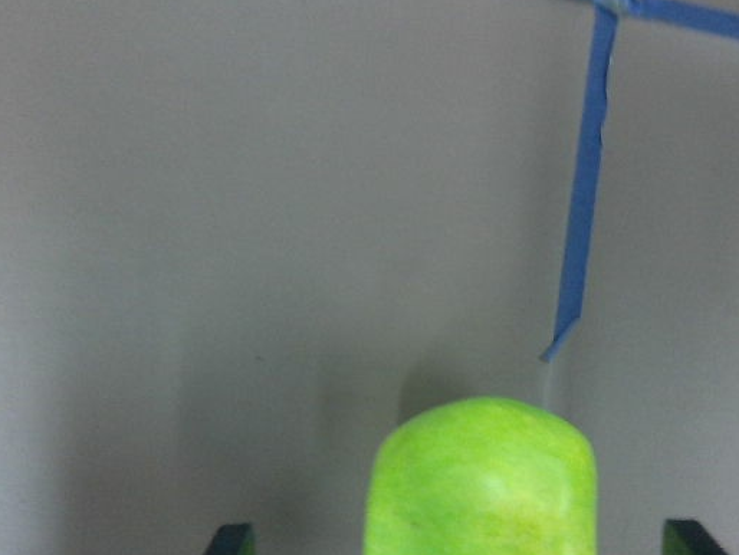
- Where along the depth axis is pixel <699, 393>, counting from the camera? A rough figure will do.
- 10 inches
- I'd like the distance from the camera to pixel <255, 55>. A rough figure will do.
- 10 inches
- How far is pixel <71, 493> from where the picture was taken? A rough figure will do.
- 9 inches
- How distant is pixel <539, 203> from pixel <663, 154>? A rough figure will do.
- 2 inches
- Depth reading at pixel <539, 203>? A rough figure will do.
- 10 inches
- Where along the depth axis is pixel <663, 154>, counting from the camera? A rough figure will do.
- 10 inches
